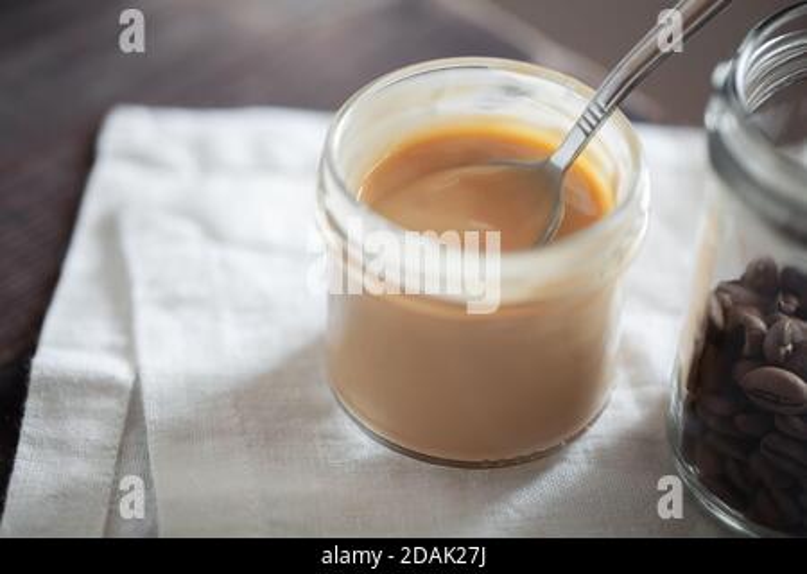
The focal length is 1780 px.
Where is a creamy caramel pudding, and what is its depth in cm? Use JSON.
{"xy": [461, 350], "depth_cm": 35.3}
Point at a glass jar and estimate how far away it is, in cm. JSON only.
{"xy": [537, 291], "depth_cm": 34.5}
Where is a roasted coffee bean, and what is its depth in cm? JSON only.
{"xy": [739, 295], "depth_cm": 35.7}
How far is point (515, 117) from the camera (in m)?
0.391
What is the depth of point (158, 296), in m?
0.409
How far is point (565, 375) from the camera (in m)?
0.366
